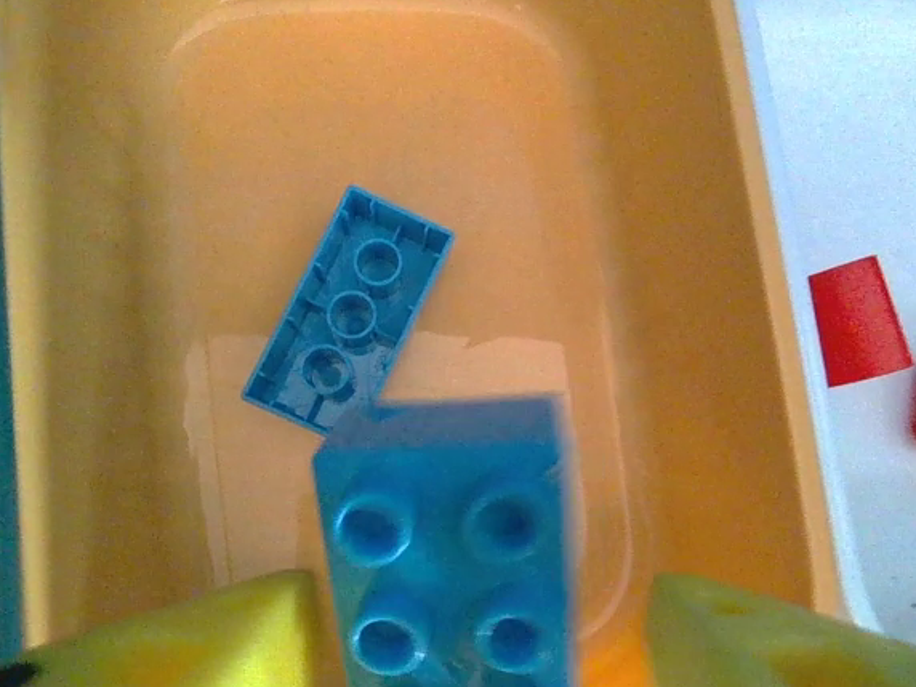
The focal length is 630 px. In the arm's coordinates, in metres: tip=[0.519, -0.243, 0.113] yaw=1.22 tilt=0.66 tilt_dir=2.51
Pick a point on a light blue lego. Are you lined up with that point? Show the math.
Light blue lego: at (444, 586)
Where the gripper would land if it went straight down: (482, 604)
Error right in the image ≈ -0.008 m
Error up in the image ≈ 0.005 m
Image right, in the arm's axes = (cos(yaw), sin(yaw)) = (cos(1.22), sin(1.22)) = (0.344, 0.939)
Image up, in the arm's axes = (-sin(yaw), cos(yaw)) = (-0.939, 0.344)
Move = error right * image right + error up * image up = -0.008 * (0.344, 0.939) + 0.005 * (-0.939, 0.344) = (-0.007, -0.006) m
Target = tip + move = (0.519, -0.243) + (-0.007, -0.006) = (0.512, -0.249) m
Distance to move = sqrt((-0.007)^2 + (-0.006)^2) = 0.009 m
Lined up (within 0.02 m)? 0.009 < 0.02, so yes
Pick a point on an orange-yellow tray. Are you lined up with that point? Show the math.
Orange-yellow tray: at (666, 313)
Where the gripper would land if it went straight down: (482, 604)
Error right in the image ≈ 0.068 m
Error up in the image ≈ 0.067 m
Image right, in the arm's axes = (cos(yaw), sin(yaw)) = (cos(1.22), sin(1.22)) = (0.344, 0.939)
Image up, in the arm's axes = (-sin(yaw), cos(yaw)) = (-0.939, 0.344)
Move = error right * image right + error up * image up = 0.068 * (0.344, 0.939) + 0.067 * (-0.939, 0.344) = (-0.040, 0.087) m
Target = tip + move = (0.519, -0.243) + (-0.040, 0.087) = (0.479, -0.156) m
Distance to move = sqrt((-0.040)^2 + 0.087^2) = 0.096 m
Lined up (within 0.02 m)? 0.096 >= 0.02, so no
